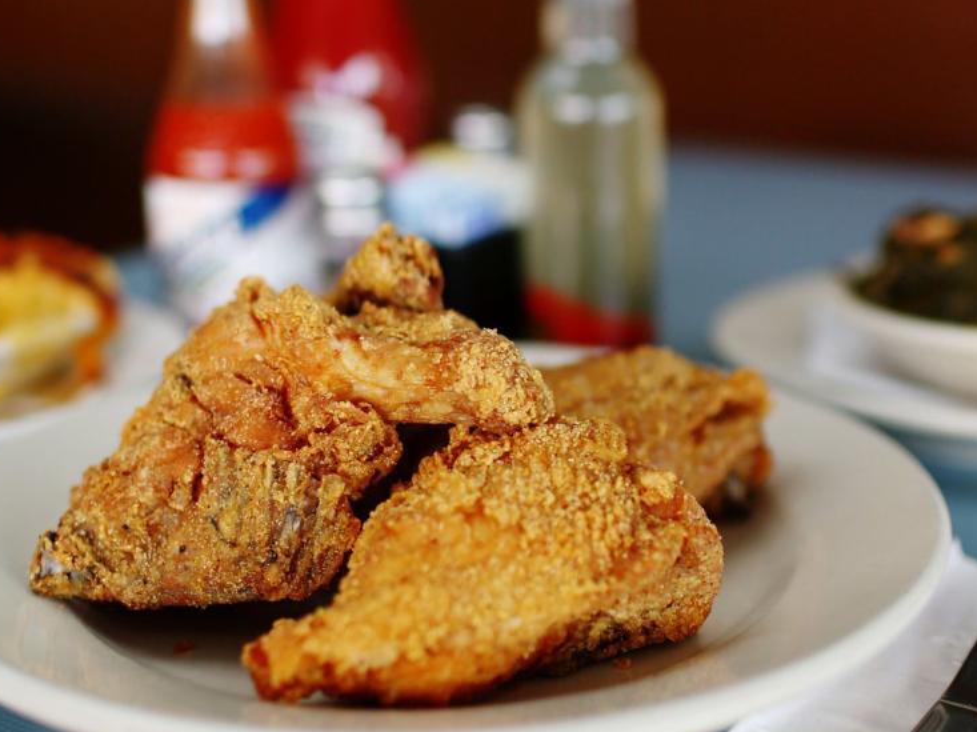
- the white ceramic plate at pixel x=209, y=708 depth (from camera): 41.4 centimeters
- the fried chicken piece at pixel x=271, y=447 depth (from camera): 47.1 centimeters
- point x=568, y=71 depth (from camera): 72.7 centimeters
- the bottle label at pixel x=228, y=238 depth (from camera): 73.6 centimeters
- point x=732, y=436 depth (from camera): 53.9 centimeters
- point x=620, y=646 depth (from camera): 45.4 centimeters
